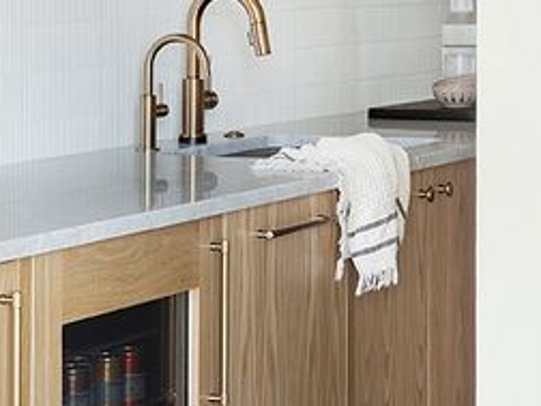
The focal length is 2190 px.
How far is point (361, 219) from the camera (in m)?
3.943
